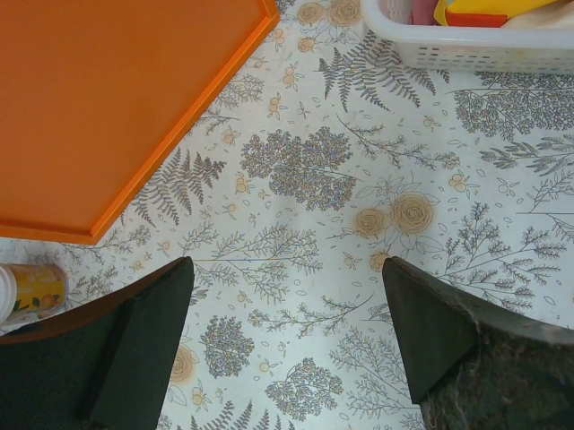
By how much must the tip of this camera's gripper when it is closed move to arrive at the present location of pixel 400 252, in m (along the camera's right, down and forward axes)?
(0.106, 0.013, 0.186)

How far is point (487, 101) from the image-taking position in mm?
337

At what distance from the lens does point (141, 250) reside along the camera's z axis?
0.40 metres

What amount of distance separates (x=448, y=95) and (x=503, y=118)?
5.5cm

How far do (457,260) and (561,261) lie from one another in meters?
0.09

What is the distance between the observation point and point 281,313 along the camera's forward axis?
35.3cm

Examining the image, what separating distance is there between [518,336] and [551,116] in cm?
34.7

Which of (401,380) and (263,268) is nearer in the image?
(401,380)

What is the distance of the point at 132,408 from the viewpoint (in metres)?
0.09

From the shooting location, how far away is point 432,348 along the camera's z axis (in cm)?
9.8

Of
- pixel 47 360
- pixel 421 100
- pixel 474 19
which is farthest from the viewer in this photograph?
pixel 421 100

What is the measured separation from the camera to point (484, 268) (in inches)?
12.45

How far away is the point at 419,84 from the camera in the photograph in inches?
13.95

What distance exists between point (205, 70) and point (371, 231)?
247mm

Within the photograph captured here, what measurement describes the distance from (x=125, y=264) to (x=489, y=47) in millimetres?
407

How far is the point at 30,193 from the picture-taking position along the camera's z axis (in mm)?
311

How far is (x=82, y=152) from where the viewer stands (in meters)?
0.33

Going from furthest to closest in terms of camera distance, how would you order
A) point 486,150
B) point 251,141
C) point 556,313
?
point 251,141, point 486,150, point 556,313

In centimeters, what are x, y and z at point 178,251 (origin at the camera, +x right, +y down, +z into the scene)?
(-12.4, 3.6, 39.0)

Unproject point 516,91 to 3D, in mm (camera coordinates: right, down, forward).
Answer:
(216, -122, 332)

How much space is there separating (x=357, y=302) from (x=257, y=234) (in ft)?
0.40

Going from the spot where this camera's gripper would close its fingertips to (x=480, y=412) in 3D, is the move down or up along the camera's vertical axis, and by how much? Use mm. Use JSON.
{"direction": "down", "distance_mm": 24}

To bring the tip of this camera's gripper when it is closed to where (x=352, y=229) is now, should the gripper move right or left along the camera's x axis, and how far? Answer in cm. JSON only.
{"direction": "right", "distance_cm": 6.2}

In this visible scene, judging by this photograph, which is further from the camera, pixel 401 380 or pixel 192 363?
pixel 192 363

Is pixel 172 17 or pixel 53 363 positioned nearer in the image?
pixel 53 363

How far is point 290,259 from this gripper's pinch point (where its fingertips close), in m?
0.21

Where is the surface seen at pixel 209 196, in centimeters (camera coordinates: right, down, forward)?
(-9.0, -2.5, 39.0)
